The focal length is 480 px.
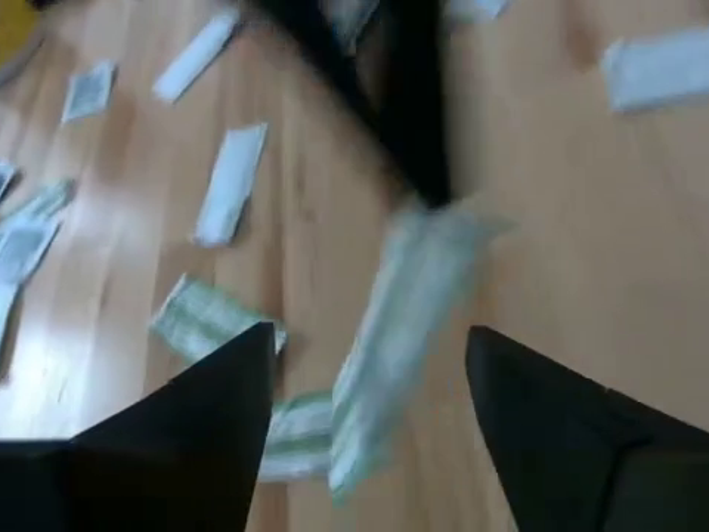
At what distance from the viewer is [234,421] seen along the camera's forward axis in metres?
0.072

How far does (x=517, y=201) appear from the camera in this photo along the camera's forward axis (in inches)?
8.70

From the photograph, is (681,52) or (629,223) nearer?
(629,223)

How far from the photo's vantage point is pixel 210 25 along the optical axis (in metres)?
0.392

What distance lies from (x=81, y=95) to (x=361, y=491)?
0.420 metres

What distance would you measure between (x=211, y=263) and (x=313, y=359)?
0.093 meters

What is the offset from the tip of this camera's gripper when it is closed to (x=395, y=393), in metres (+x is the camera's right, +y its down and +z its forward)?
(0.011, 0.034, 0.093)

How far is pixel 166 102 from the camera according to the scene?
1.203ft

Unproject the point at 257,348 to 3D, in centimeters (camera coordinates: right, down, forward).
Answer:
(-1.8, 1.6, 9.0)

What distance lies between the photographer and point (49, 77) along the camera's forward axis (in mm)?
466

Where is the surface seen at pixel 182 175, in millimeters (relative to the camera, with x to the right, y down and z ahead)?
(-117, -62, 319)

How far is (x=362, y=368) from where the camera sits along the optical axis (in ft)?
0.697

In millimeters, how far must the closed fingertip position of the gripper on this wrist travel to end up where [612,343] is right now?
116

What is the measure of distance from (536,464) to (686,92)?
208 mm

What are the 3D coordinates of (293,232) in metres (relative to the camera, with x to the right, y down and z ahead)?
(-0.034, -0.018, 0.261)

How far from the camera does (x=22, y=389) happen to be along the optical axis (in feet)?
0.940

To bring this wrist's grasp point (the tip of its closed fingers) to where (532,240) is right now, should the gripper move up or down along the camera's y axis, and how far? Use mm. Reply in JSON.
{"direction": "up", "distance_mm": 31}

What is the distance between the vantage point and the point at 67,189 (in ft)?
1.198

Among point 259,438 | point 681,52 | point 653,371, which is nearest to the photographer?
point 259,438

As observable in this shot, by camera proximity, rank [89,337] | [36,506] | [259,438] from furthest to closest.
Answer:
[89,337], [259,438], [36,506]

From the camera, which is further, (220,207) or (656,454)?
(220,207)

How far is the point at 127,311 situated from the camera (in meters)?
0.282

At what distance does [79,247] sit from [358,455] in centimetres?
25.2

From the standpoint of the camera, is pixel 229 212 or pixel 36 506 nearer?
pixel 36 506

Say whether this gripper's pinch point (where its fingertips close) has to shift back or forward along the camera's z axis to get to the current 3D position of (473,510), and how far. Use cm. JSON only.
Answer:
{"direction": "forward", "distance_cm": 6.4}

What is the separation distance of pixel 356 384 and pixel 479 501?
0.066 meters

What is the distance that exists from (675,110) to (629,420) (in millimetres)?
199
